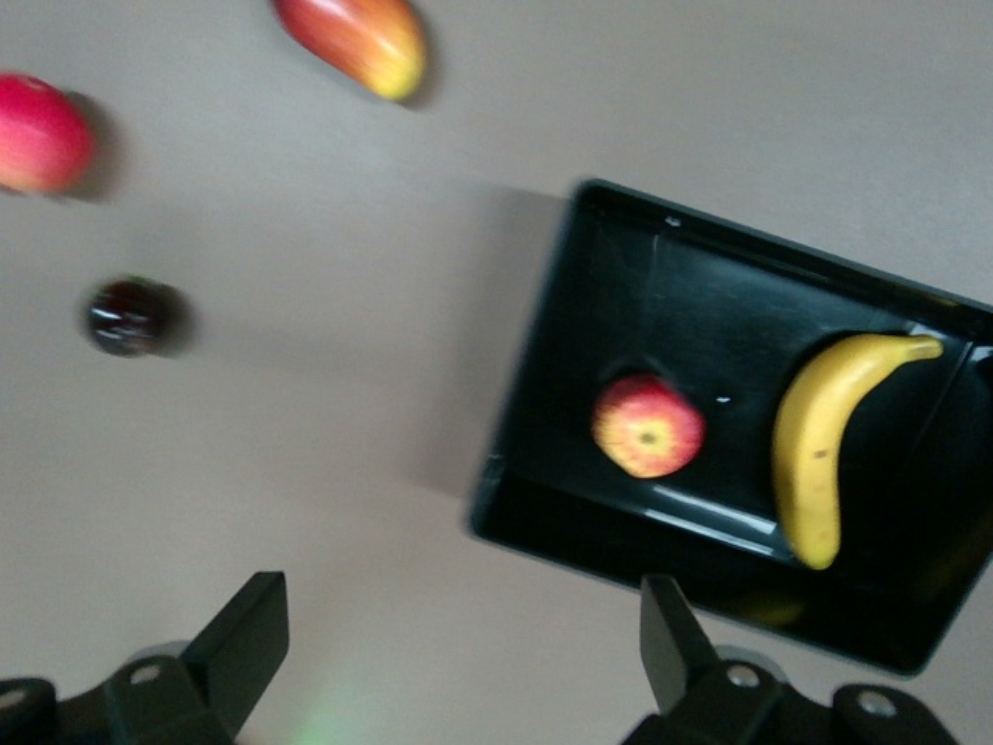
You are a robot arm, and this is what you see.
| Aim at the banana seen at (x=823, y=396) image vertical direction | up |
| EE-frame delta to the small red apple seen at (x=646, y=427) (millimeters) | 108 right / 8 up / 246 forward |
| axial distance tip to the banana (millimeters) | 258 |
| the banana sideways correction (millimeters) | 235 right |
